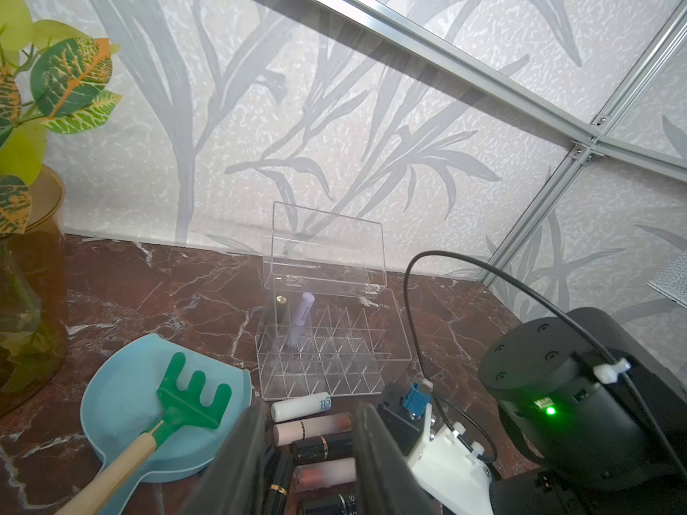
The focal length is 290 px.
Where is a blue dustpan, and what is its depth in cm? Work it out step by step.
Pixel: (120, 401)
Edges: (121, 348), (191, 475)
Span in pixels = √((191 - 121)² + (475 - 348)²) = 145 px
Real span ≈ 14.1 cm
Depth = focal length · real span / span in pixels = 290 · 14.1 / 145 = 28.2 cm
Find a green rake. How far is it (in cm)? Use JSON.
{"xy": [192, 396], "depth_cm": 28.7}
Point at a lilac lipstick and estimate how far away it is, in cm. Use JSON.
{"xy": [300, 316], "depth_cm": 37.1}
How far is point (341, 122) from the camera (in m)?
0.50
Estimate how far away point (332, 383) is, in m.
0.37
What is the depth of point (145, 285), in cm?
40.2
